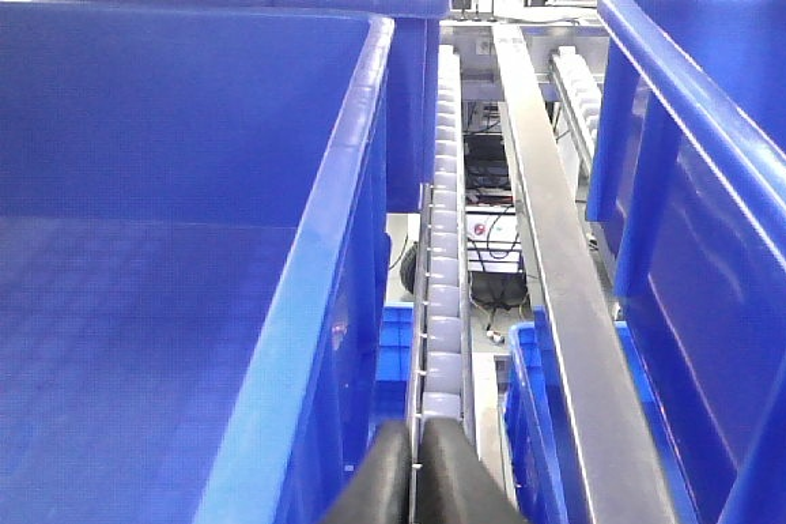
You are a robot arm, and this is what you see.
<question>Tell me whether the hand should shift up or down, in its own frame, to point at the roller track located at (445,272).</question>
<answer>down</answer>
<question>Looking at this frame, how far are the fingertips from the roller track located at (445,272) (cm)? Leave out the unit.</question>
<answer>39</answer>
